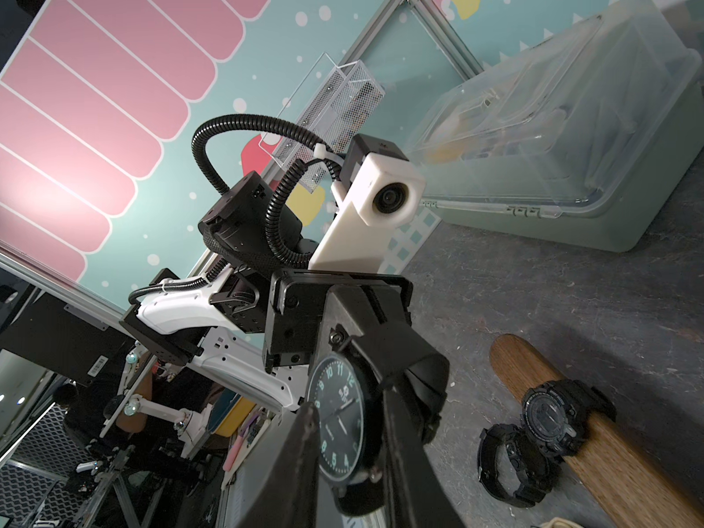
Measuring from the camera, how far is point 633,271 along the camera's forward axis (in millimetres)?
378

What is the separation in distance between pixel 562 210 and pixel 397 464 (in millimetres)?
394

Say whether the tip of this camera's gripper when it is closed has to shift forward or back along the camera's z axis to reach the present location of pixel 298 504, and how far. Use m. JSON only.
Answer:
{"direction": "back", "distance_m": 0.030}

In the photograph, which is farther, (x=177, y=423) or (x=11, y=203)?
(x=177, y=423)

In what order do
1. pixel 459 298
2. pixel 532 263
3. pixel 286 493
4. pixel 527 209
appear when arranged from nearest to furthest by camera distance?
pixel 286 493 → pixel 527 209 → pixel 532 263 → pixel 459 298

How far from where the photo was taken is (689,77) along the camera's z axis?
0.333 m

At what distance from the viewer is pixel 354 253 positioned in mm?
193

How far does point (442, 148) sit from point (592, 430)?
1.315ft

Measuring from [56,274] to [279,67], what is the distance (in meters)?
0.692

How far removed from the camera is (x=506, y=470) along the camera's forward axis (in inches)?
14.47

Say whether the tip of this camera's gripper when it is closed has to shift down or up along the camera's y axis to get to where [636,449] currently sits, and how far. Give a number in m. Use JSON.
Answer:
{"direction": "down", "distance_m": 0.082}

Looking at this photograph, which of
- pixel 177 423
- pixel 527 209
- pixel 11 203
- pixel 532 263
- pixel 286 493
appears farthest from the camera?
pixel 177 423

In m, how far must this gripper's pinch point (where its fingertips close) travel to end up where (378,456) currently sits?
0.017

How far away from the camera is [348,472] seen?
0.101 metres

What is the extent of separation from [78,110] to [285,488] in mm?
861

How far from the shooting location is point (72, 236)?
0.666 meters

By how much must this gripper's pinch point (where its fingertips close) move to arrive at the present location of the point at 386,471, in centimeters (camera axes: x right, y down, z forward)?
(1.2, 0.8, -0.9)

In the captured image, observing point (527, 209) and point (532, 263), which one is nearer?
point (527, 209)

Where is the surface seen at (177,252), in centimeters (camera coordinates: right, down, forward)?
(-43.7, -2.8, 72.6)

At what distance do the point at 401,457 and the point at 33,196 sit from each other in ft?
3.027

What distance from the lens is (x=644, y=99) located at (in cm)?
33.2

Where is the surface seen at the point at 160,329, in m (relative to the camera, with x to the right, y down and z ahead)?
(-0.273, 0.087, 0.417)

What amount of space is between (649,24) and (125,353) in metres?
1.228

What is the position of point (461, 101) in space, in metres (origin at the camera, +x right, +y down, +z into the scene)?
(0.200, -0.277, 0.537)

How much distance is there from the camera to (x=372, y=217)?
16.2cm

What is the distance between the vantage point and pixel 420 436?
0.129 meters

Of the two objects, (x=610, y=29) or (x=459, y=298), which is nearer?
(x=610, y=29)
